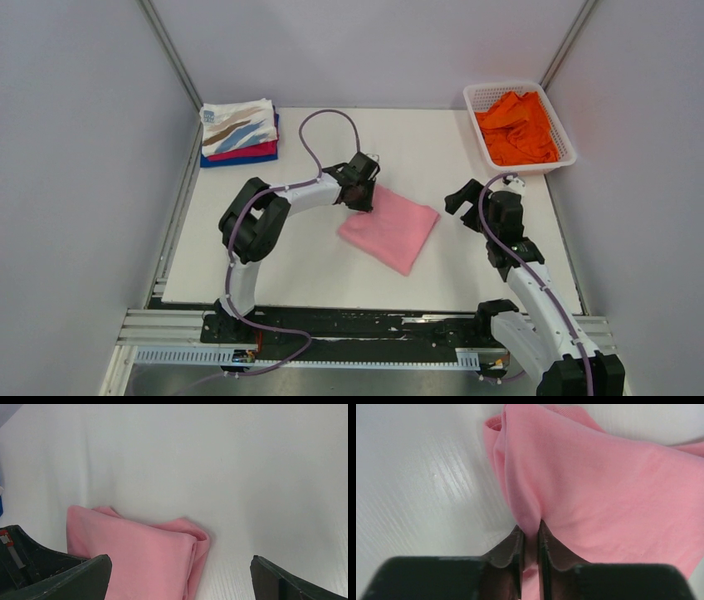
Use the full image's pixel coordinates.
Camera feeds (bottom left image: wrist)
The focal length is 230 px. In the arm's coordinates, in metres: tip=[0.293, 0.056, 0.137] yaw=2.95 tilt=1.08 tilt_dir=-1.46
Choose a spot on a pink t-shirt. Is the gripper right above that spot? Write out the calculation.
Pink t-shirt: pixel (139, 583)
Going straight down, the gripper lands at: (237, 562)
Error right in the image ~ -0.130 m
Error up in the image ~ -0.026 m
Image right, in the arm's axes = (cos(yaw), sin(yaw)) = (cos(2.95), sin(2.95)) = (-0.982, 0.190)
Image up, in the arm's axes = (-sin(yaw), cos(yaw)) = (-0.190, -0.982)
Move = error right * image right + error up * image up = -0.130 * (-0.982, 0.190) + (-0.026) * (-0.190, -0.982) = (0.133, 0.001) m
Target = tip + move = (0.293, 0.056) + (0.133, 0.001) = (0.426, 0.057) m
Length of the move = sqrt(0.133**2 + 0.001**2) = 0.133 m
Lined up (within 0.02 m)? 0.133 >= 0.02, so no
